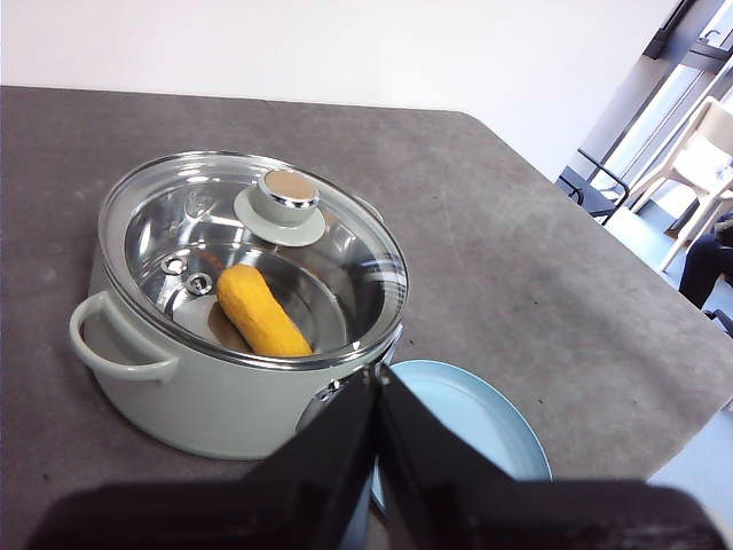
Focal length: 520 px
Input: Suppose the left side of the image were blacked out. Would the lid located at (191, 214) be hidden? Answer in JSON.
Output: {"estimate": "yes"}
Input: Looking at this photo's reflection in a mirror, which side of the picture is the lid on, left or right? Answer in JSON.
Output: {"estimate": "right"}
